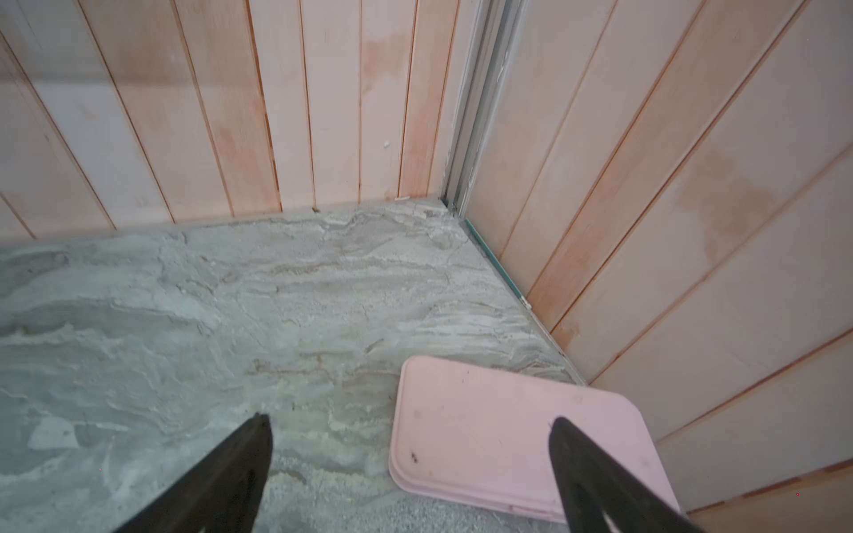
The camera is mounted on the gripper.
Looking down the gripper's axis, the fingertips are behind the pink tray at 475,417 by 9 cm.
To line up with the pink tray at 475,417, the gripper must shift right.
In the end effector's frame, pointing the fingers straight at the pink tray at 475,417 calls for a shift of 5 cm right and 11 cm down.
